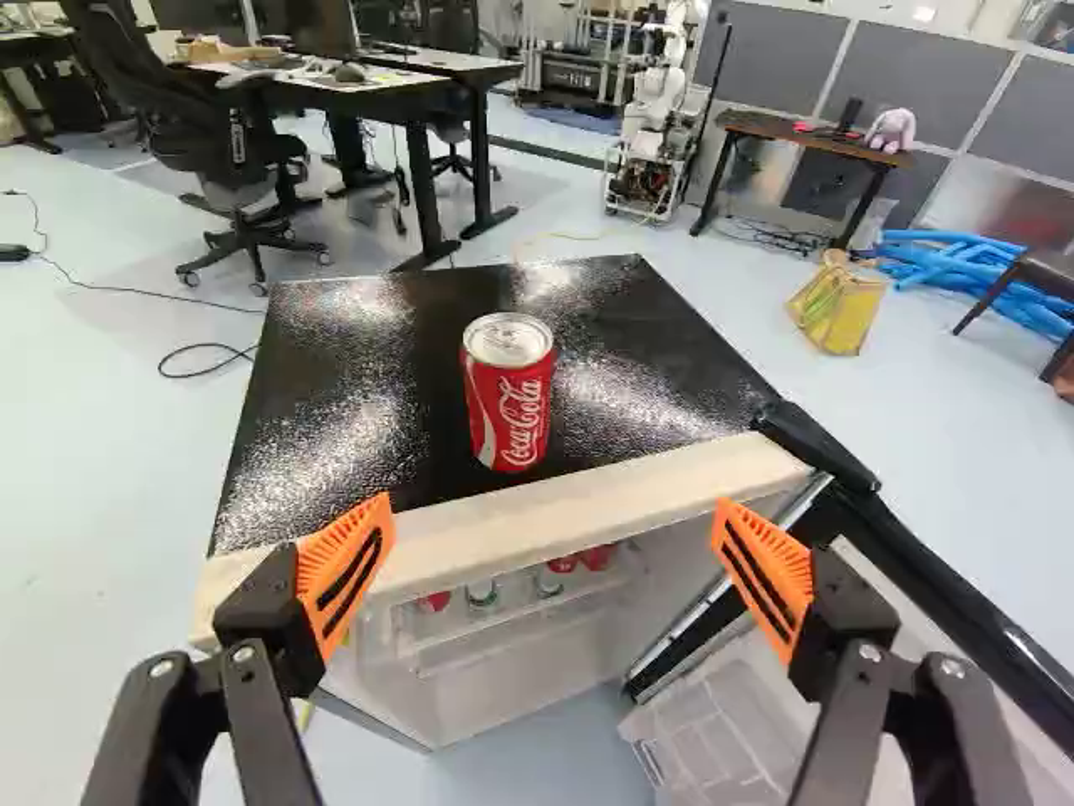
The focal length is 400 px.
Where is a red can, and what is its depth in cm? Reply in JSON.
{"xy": [509, 356], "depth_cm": 23.6}
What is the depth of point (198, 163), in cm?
152.9
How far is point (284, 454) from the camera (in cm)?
30.2
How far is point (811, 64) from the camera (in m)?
2.430
